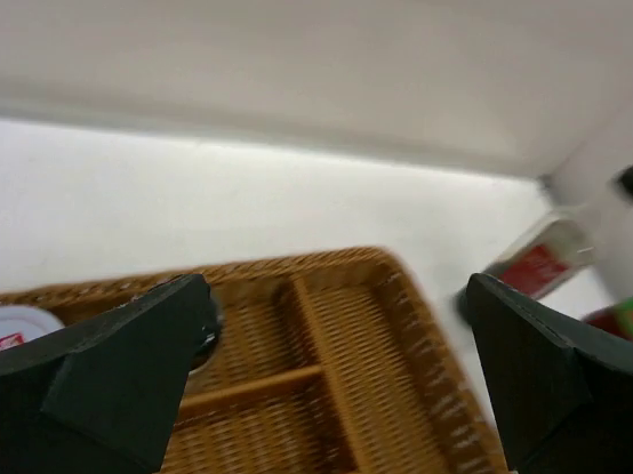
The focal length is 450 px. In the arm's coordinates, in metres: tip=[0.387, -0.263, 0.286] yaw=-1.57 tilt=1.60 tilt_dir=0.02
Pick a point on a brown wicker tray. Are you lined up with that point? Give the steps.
Brown wicker tray: at (330, 396)
Where the gripper would land, going straight down: (206, 466)
Error right in the image: about 0.081 m
Error up in the image: about 0.052 m
Image right, in the arm's axes = (cos(yaw), sin(yaw)) = (cos(-1.57), sin(-1.57)) = (0.001, -1.000)
Image up, in the arm's axes = (-sin(yaw), cos(yaw)) = (1.000, 0.001)
Move = error right * image right + error up * image up = 0.081 * (0.001, -1.000) + 0.052 * (1.000, 0.001) = (0.052, -0.081) m
New position = tip + move = (0.387, -0.263) + (0.052, -0.081) = (0.439, -0.344) m
Length of the move = sqrt(0.052^2 + (-0.081)^2) = 0.096 m
Lined up (within 0.02 m)? 0.096 >= 0.02, so no
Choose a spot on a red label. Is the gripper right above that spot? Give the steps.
Red label: at (536, 268)
Where the gripper would land, going straight down: (206, 466)
Error right in the image: about 0.271 m
Error up in the image: about 0.186 m
Image right, in the arm's axes = (cos(yaw), sin(yaw)) = (cos(-1.57), sin(-1.57)) = (0.001, -1.000)
Image up, in the arm's axes = (-sin(yaw), cos(yaw)) = (1.000, 0.001)
Move = error right * image right + error up * image up = 0.271 * (0.001, -1.000) + 0.186 * (1.000, 0.001) = (0.186, -0.271) m
New position = tip + move = (0.387, -0.263) + (0.186, -0.271) = (0.573, -0.534) m
Length of the move = sqrt(0.186^2 + (-0.271)^2) = 0.329 m
Lined up (within 0.02 m)? 0.329 >= 0.02, so no
